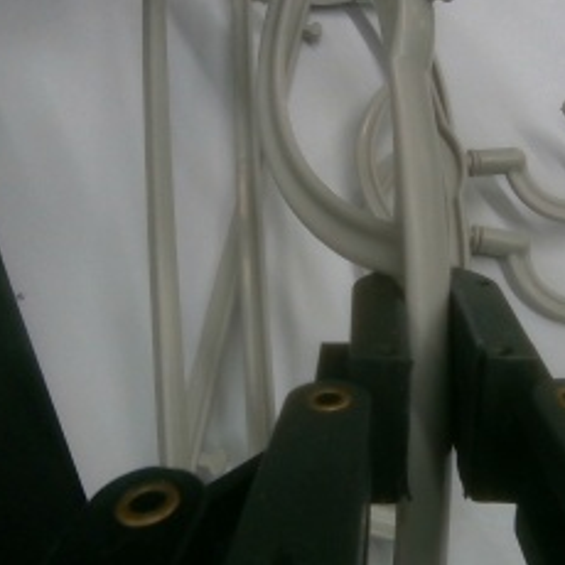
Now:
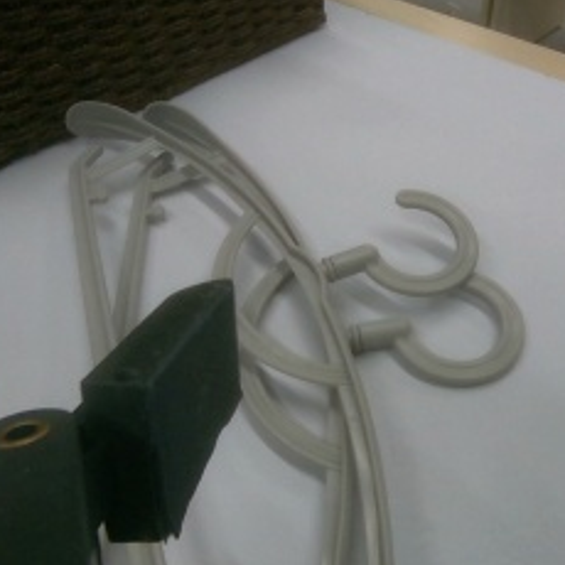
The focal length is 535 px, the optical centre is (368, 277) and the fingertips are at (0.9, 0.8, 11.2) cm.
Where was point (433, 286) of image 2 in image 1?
[564, 213]
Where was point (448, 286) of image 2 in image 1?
out of view
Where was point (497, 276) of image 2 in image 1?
out of view
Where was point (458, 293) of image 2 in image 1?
out of view
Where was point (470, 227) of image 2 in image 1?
out of view
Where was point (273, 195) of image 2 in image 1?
[439, 64]
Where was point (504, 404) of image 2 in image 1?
out of view
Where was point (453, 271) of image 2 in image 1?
out of view
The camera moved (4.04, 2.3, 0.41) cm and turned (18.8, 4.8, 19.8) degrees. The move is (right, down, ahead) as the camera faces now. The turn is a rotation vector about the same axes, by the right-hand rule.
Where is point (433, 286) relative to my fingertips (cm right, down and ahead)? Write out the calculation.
Same point in image 1: (564, 213)
Lens distortion: small
Corrected for the turn = (564, 213) rotated by (-18.8, -4.8, -19.8) degrees = (512, 332)
Disparity in x = 512 - 433 = 79 px
Pixels from centre = 512 - 368 = 144 px
Depth = (focal length * move right - pixels from centre * move ahead) / disparity = (535 * 4.04 - 144 * 0.41) / 79 = (2161.4 - 59.04) / 79 = 2102.36 / 79 = 26.6 cm
Right of the camera = (x - centre x) * depth / focal length = (433 - 368) * 26.6 / 535 = 3.2 cm
Down from the camera = (y - centre y) * depth / focal length = (286 - 277) * 26.6 / 535 = 0.4 cm
Offset = (right, down, depth) - fingertips = (3.2, 0.4, 26.6) - (0.9, 0.8, 11.2) = (2.3, -0.4, 15.4) cm
Would closing now pinch that exact spot? no
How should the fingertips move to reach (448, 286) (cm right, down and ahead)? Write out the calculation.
Same point in image 1: out of view, so can't triangulate
Depth by eye ~ 26.1 cm
Right of the camera = (x - centre x) * depth / focal length = (448 - 368) * 26.1 / 535 = 3.9 cm
Down from the camera = (y - centre y) * depth / focal length = (286 - 277) * 26.1 / 535 = 0.4 cm
Offset = (right, down, depth) - fingertips = (3.9, 0.4, 26.1) - (0.9, 0.8, 11.2) = (3.0, -0.4, 14.9) cm
Would closing now pinch that exact spot? no
